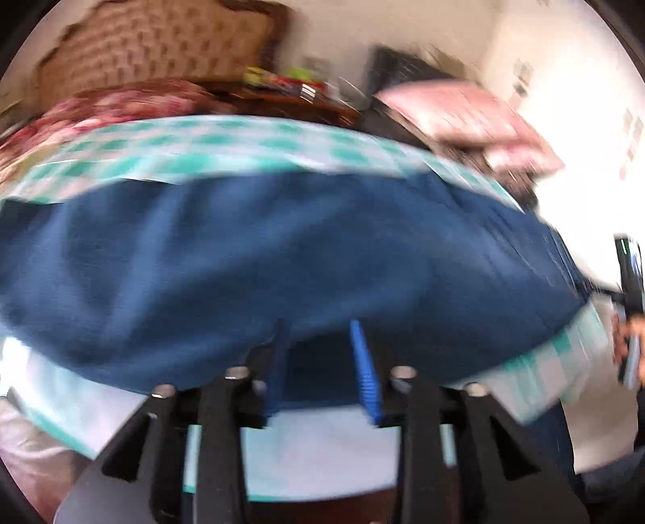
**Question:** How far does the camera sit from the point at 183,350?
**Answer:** 0.110 m.

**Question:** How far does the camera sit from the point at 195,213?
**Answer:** 0.186 m.

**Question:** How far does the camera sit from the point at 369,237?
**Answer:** 0.212 m.

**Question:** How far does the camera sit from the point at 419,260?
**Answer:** 0.206 m.

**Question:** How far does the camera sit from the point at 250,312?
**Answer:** 0.136 m.

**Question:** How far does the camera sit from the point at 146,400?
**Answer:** 0.056 m.

